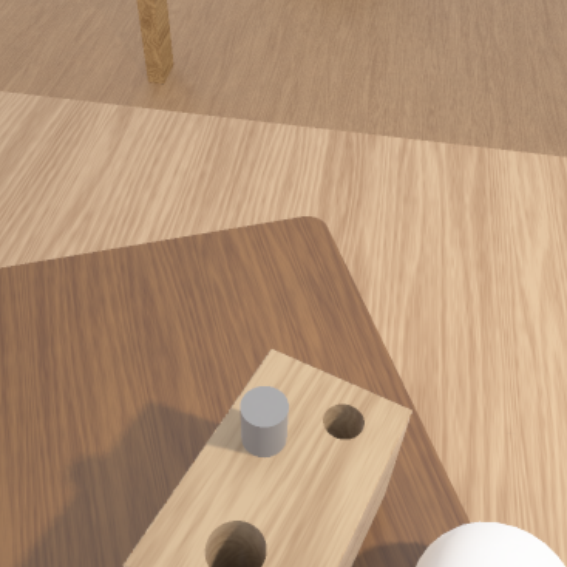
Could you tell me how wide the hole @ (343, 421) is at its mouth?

1.7 cm

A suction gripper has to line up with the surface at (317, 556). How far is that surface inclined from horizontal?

0°

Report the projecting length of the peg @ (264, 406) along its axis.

2.2 cm

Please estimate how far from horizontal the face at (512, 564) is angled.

9°

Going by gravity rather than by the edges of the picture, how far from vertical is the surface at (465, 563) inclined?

56°

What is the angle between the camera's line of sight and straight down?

43°

